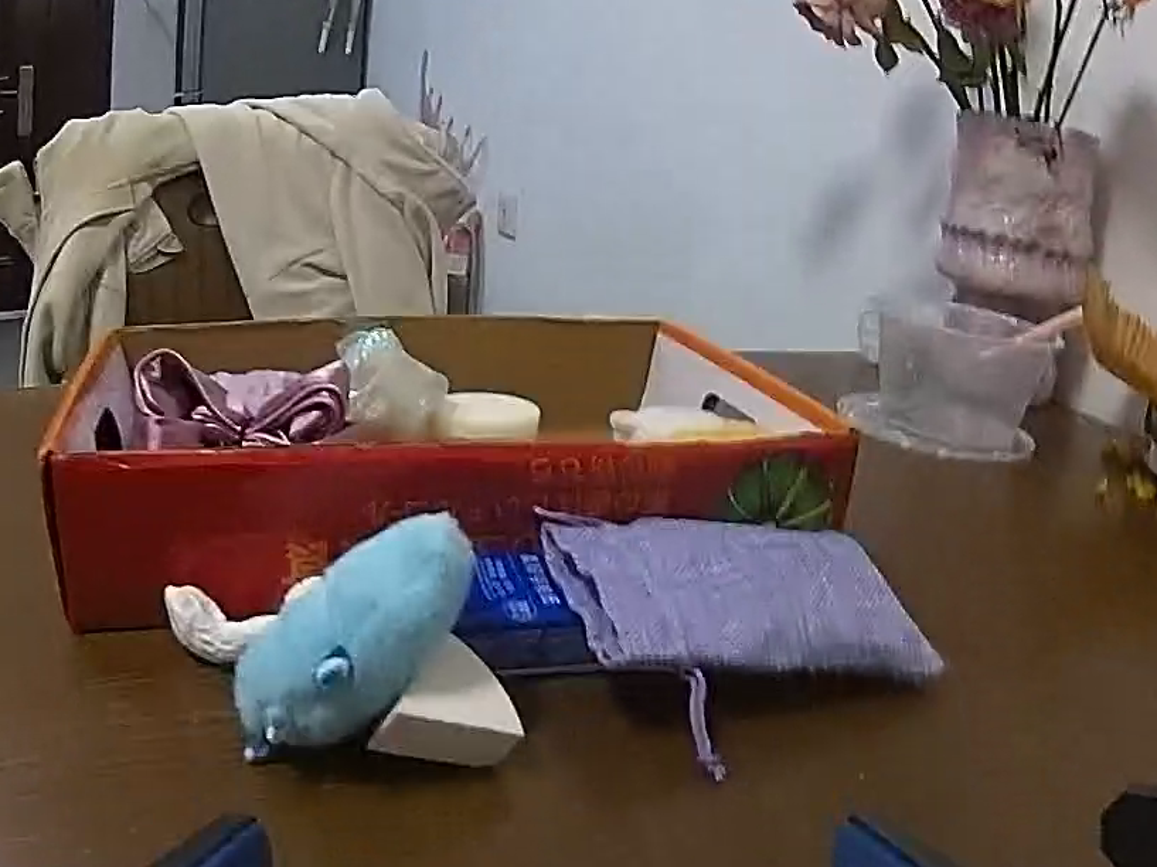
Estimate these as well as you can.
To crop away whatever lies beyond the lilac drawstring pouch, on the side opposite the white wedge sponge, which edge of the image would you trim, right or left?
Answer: right
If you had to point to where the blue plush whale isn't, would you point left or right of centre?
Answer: right
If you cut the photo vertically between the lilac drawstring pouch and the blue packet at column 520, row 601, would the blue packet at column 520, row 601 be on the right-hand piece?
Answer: no
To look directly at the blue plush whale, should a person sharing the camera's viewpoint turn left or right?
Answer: left
